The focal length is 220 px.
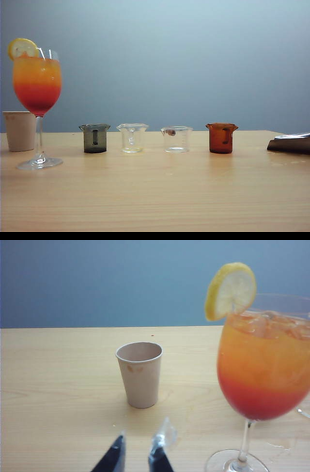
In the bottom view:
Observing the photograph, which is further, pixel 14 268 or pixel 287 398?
pixel 14 268

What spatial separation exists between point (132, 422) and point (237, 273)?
257mm

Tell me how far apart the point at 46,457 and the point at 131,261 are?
0.547 m

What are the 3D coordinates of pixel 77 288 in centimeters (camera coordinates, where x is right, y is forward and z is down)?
(-25.0, 68.0, -21.1)

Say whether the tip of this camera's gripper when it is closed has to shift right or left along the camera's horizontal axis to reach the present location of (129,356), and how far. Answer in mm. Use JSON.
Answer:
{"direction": "left", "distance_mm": 41}

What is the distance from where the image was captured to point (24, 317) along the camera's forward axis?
2.382 feet

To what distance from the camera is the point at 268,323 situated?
15.3cm

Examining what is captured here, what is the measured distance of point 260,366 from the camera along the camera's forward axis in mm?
154

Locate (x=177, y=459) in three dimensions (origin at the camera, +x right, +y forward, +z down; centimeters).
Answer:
(2.4, 27.7, 12.9)

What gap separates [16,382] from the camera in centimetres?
44.6

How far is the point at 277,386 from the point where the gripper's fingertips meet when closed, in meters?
0.112

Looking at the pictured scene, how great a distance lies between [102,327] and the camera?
0.741 meters

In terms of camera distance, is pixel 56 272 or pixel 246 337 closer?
pixel 246 337

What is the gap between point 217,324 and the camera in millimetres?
742

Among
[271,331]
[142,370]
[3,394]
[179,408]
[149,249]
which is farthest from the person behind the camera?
[149,249]

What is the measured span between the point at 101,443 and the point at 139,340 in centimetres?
37.3

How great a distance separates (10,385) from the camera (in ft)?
1.427

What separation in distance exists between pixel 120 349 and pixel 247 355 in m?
0.235

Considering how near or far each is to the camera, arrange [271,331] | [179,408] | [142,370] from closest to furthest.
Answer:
[271,331], [142,370], [179,408]

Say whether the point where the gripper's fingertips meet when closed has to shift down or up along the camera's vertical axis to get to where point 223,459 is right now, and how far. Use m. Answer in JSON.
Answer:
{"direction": "down", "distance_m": 0.089}

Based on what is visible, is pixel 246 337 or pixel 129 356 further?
pixel 129 356

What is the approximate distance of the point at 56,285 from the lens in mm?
676

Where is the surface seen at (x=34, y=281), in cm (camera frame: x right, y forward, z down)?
(-37.8, 67.1, -22.8)

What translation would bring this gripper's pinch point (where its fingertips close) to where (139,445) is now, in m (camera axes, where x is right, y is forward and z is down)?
(-0.017, 0.202, 0.082)

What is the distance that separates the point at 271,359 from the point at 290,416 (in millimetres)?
248

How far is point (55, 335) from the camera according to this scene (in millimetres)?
678

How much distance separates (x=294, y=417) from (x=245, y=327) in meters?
0.262
